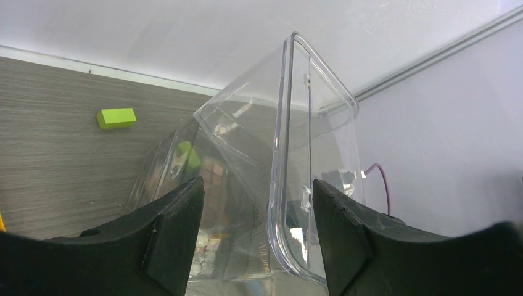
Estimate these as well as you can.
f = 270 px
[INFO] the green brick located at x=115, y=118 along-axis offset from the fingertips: 22.6 cm.
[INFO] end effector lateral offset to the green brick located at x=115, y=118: Left: 23.0 cm.
